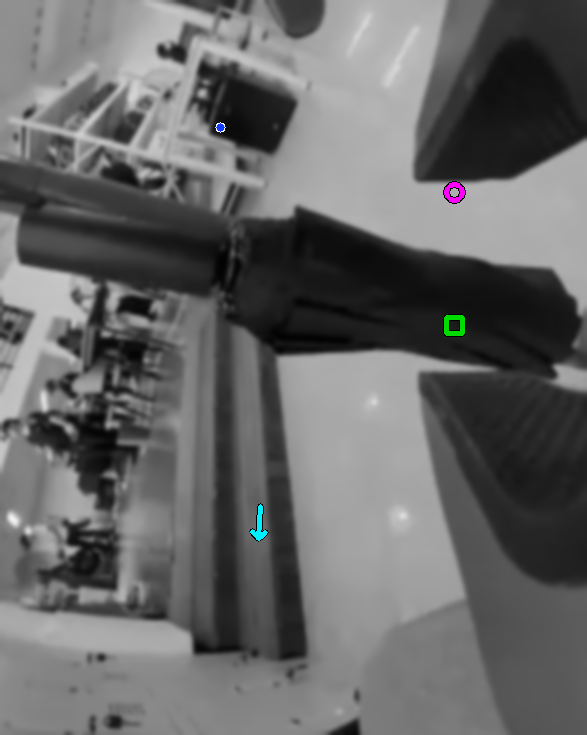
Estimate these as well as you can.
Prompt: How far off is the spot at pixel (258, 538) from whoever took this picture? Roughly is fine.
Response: 129 centimetres.

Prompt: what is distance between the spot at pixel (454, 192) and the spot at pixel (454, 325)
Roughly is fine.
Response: 80 centimetres.

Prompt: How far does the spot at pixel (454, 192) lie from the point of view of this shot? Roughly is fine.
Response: 80 centimetres.

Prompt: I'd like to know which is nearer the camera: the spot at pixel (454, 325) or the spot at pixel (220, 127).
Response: The spot at pixel (454, 325).

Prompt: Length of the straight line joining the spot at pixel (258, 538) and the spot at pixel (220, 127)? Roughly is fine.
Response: 226 centimetres.

